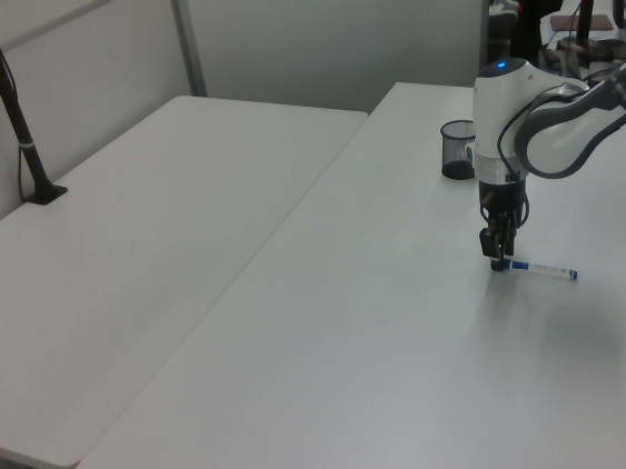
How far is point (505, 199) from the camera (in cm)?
108.4
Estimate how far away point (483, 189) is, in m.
1.100
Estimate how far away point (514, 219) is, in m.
1.152
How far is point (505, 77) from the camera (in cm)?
96.7
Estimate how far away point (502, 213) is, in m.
1.111
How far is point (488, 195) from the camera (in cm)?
109.3
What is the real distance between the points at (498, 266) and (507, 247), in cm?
6.0
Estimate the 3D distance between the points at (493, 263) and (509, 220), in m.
0.088
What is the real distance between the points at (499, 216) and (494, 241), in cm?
4.3
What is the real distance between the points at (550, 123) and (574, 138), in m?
0.036
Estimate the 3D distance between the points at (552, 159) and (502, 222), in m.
0.215
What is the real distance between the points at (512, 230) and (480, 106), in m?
0.262
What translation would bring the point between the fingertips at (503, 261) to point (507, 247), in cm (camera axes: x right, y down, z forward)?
0.9, -2.6, 0.7
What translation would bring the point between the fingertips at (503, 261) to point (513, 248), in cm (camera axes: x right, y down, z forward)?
1.8, -2.4, 0.2
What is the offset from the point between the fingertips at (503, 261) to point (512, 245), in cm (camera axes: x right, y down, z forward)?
1.6, -3.0, -0.1
